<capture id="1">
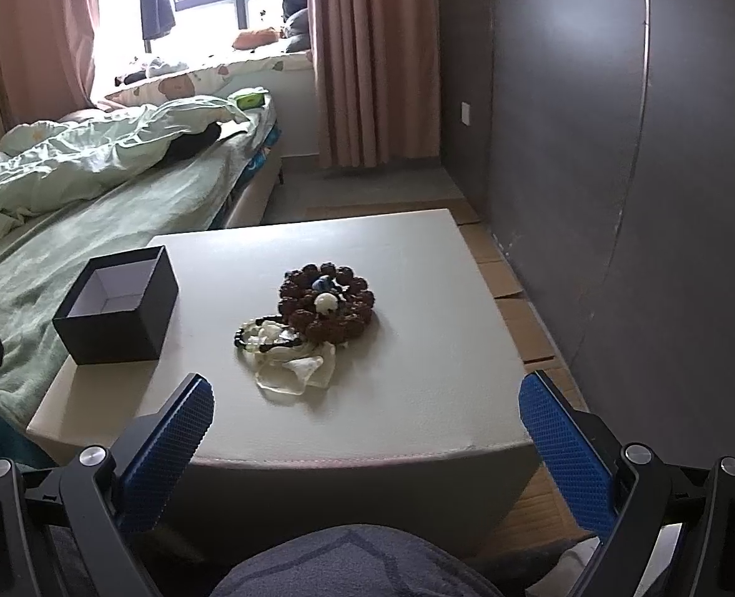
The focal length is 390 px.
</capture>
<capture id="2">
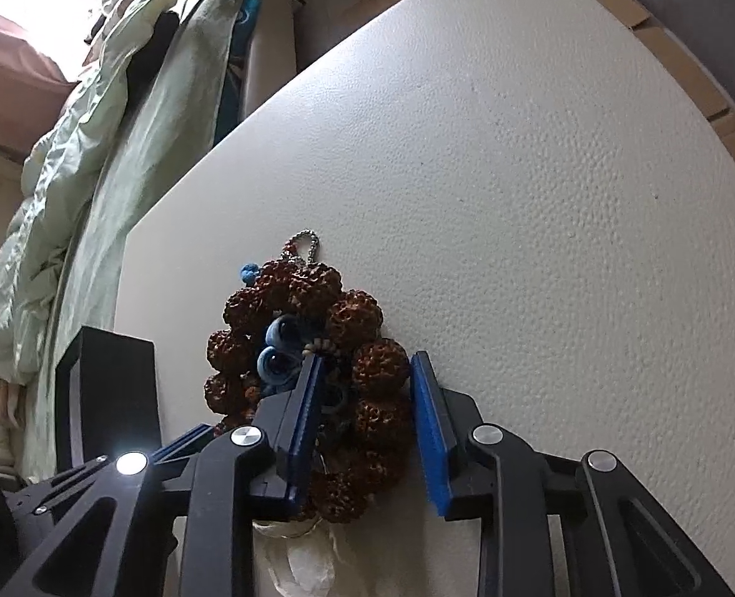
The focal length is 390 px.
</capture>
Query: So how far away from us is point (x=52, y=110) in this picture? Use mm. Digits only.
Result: 1323
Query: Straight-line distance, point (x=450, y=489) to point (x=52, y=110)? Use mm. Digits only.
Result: 2319
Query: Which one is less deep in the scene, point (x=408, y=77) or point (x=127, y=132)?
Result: point (x=408, y=77)
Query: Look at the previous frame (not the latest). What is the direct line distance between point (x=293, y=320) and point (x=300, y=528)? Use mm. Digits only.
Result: 185
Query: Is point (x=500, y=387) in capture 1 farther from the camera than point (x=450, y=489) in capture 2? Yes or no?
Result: yes
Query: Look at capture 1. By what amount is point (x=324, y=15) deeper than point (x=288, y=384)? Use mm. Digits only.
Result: 1068
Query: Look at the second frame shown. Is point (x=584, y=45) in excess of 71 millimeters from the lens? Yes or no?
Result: yes
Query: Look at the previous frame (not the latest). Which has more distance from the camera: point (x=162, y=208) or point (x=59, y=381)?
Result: point (x=162, y=208)
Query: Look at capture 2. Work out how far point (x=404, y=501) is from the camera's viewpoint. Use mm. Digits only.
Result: 121
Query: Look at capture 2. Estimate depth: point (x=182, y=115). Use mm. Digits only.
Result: 493
